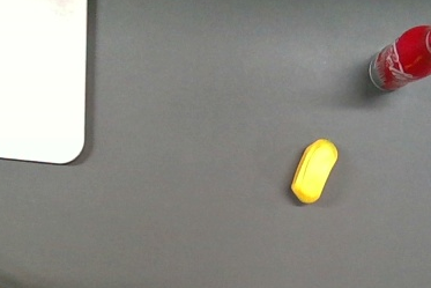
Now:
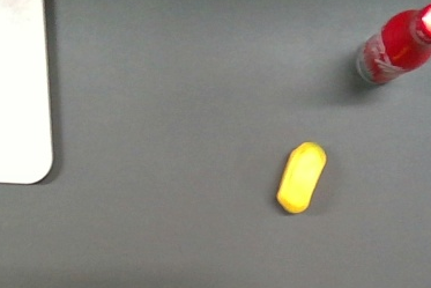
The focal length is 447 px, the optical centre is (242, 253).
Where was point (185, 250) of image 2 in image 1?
[202, 233]
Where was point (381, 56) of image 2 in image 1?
[395, 64]
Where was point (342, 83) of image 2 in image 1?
[355, 88]
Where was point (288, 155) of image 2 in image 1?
[303, 150]
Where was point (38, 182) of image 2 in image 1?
[69, 162]
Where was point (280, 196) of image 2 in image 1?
[294, 186]
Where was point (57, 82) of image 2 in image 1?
[93, 71]
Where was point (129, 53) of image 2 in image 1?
[163, 49]
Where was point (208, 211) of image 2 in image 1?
[226, 198]
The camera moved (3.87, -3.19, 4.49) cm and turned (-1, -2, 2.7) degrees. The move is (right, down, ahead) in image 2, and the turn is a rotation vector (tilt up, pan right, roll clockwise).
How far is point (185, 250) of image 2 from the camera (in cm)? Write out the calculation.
Match in image 1: (202, 233)
Lens distortion: small
Without the rotation = (202, 233) rotated by (1, 2, -2.7) degrees = (217, 227)
Disparity in x = 217 - 185 = 32 px
Pixels from centre = 217 - 242 = -25 px
Depth = (focal length * move right - pixels from centre * move ahead) / disparity = (447 * 3.87 - (-25) * 4.49) / 32 = (1729.89 - (-112.25)) / 32 = 1842.14 / 32 = 57.6 cm
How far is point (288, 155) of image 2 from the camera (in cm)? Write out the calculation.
Match in image 1: (303, 150)
Lens distortion: small
Without the rotation = (303, 150) rotated by (1, 2, -2.7) degrees = (314, 138)
Disparity in x = 314 - 288 = 26 px
Pixels from centre = 314 - 242 = 72 px
Depth = (focal length * move right - pixels from centre * move ahead) / disparity = (447 * 3.87 - 72 * 4.49) / 26 = (1729.89 - 323.28) / 26 = 1406.61 / 26 = 54.1 cm
